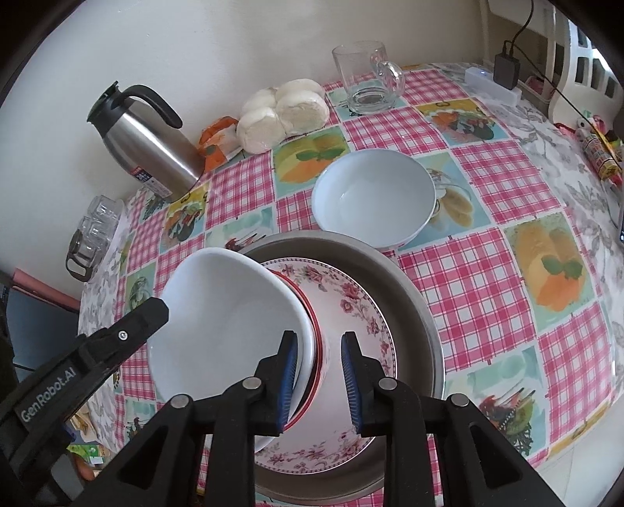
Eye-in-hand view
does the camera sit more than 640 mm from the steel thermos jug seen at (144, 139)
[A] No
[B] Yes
A

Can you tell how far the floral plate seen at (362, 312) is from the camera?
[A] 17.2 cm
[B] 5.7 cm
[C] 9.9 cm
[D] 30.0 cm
A

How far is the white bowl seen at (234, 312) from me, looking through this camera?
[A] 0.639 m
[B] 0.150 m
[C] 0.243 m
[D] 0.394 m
B

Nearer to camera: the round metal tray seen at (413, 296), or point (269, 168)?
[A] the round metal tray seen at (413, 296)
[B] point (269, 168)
A

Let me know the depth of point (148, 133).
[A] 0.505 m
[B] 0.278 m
B

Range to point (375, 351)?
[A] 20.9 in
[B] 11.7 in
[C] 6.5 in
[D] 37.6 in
C

